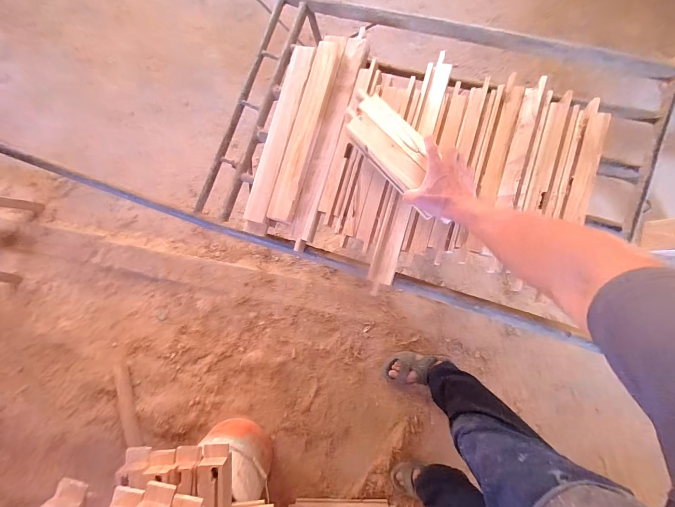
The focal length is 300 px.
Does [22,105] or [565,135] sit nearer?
[565,135]

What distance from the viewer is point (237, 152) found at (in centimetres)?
79.4

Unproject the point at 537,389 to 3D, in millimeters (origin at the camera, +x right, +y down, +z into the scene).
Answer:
(739, 502, 1097)

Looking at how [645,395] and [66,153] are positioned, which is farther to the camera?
[66,153]

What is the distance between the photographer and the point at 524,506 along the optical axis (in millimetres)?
453

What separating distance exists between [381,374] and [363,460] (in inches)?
13.02

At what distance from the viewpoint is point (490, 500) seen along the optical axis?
50.7 cm

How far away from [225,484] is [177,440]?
621 millimetres

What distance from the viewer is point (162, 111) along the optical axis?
1.30 metres

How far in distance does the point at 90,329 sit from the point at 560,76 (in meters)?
2.16

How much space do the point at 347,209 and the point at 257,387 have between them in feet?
2.95

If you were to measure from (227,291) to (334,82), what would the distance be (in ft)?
2.85

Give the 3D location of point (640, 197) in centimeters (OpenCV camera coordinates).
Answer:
(57.6, -10.8, 56.4)

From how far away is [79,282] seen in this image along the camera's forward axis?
1.31 meters

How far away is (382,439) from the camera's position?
115.5 centimetres

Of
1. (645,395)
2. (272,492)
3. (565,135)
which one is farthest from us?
(272,492)

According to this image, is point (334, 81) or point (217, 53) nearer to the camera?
point (334, 81)

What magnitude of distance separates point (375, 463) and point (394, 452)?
8.6cm

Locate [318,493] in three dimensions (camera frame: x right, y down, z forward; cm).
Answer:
(-7.3, 91.6, 113.8)

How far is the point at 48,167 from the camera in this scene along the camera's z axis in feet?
2.56

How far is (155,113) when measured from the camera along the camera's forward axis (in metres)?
1.30

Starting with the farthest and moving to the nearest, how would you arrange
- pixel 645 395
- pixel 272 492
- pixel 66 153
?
pixel 66 153
pixel 272 492
pixel 645 395

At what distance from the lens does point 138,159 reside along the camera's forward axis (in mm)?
1303
